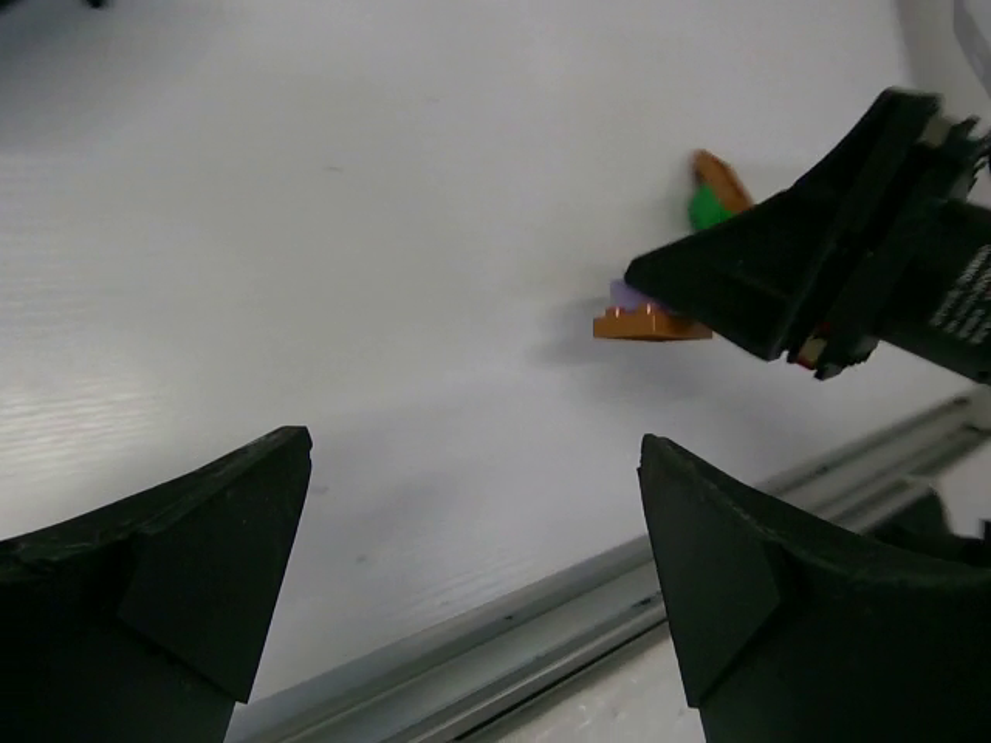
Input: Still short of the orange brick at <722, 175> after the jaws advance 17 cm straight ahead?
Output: yes
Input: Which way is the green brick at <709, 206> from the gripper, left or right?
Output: right
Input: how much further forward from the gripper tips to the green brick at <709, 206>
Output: 28.0 cm
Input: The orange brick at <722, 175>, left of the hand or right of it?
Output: right
